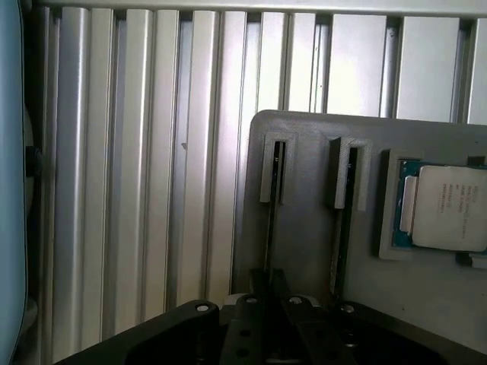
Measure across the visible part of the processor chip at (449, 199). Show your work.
Actual span ≈ 4.3 cm
Opposite edges: (448, 249), (451, 165)
Apparent span = √((451 − 448)² + (249 − 165)²) = 84 px
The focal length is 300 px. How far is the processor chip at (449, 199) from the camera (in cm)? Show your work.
Distance from the camera = focal length × actual span ÷ apparent span = 300 × 4.3 ÷ 84 = 15.4 cm
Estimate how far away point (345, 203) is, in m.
0.152
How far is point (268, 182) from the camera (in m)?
0.157
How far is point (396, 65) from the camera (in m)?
0.171
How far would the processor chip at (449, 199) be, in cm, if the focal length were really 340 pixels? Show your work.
Distance from the camera = focal length × actual span ÷ apparent span = 340 × 4.3 ÷ 84 = 17.4 cm
